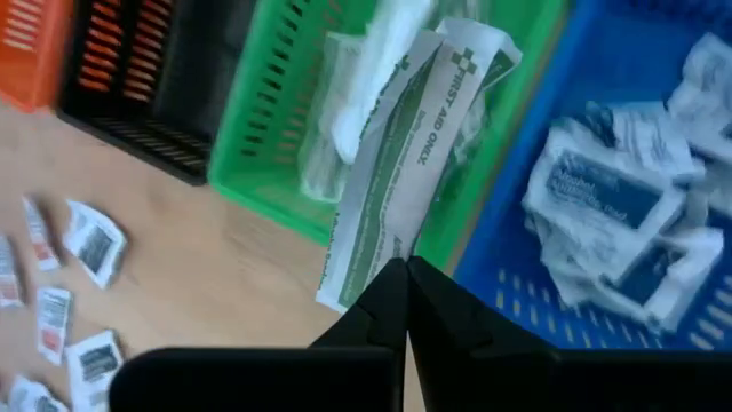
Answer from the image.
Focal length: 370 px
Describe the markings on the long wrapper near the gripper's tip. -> It is white with a green band, small crosses and printed lettering.
Tell me the distance from the viewpoint to the strip wrapper seen at column 399, row 160. I need it in centimeters. Round it. Digits only. -> 11
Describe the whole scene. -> Several colored plastic baskets sit on a light brown surface, with small white printed packets scattered beside them and more packets in one of the baskets. A long paper-wrapped first aid item is near the tip of a black gripper, over the edge of a basket.
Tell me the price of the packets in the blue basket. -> The photo doesn't show what the packets cost, so I can't tell.
Depth of the surface at column 420, row 353 from the viewer (centimeters)? Round it. Digits only. -> 9
